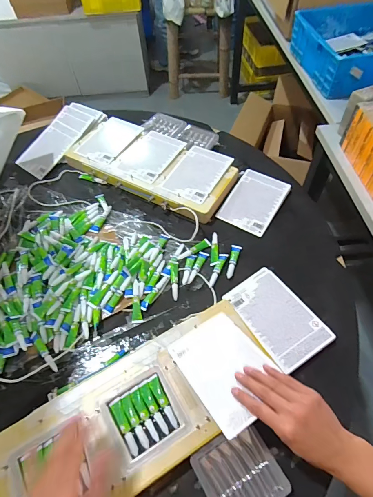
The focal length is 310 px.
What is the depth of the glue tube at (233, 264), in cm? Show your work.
Opposite edges: (236, 245), (229, 279)
Real size ≈ 7.2 cm
Size in the image = √((236 − 229)² + (279 − 245)²) = 35 px
Distance = focal length × real size ÷ size in the image = 310 × 7.2 ÷ 35 = 63.8 cm
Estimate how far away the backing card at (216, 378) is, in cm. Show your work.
Opposite edges: (192, 329), (256, 420)
Real size ≈ 16.6 cm
Size in the image = √((256 − 192)² + (420 − 329)²) = 111 px
Distance = focal length × real size ÷ size in the image = 310 × 16.6 ÷ 111 = 46.4 cm
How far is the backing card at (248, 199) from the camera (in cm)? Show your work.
Opposite edges: (269, 176), (237, 227)
Real size ≈ 14.3 cm
Size in the image = √((269 − 237)² + (227 − 176)²) = 60 px
Distance = focal length × real size ÷ size in the image = 310 × 14.3 ÷ 60 = 73.9 cm
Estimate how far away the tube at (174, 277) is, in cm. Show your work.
Opposite edges: (173, 258), (175, 301)
Real size ≈ 8.7 cm
Size in the image = √((175 − 173)² + (301 − 258)²) = 43 px
Distance = focal length × real size ÷ size in the image = 310 × 8.7 ÷ 43 = 62.7 cm
